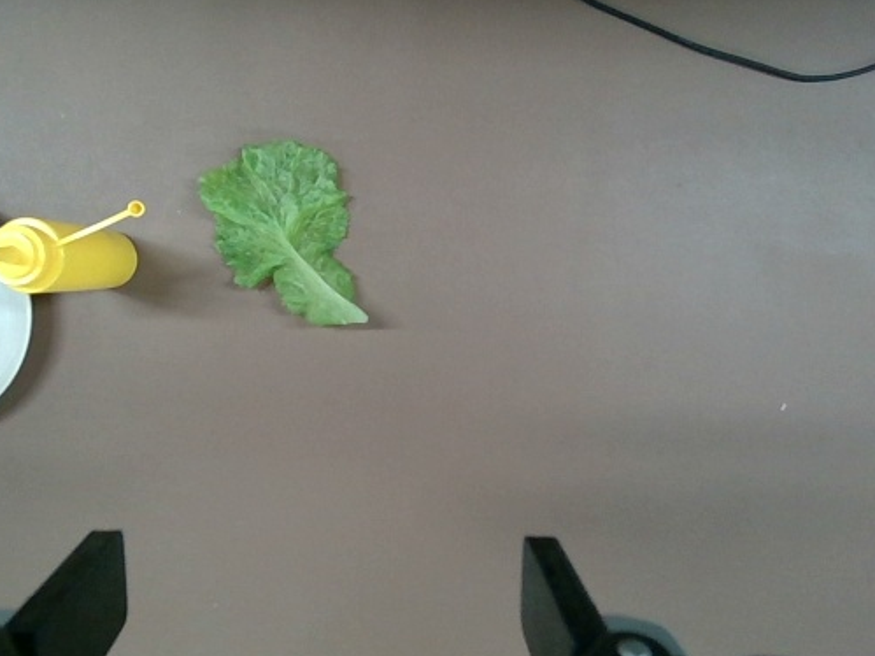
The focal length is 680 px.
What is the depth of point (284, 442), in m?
0.570
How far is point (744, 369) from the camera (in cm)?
56.6
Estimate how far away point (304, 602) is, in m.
0.576
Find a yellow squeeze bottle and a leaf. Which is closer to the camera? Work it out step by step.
Yellow squeeze bottle: at (41, 256), depth ≈ 41.4 cm
Leaf: at (274, 200), depth ≈ 54.4 cm
Comparison: 41.4 < 54.4
Answer: yellow squeeze bottle
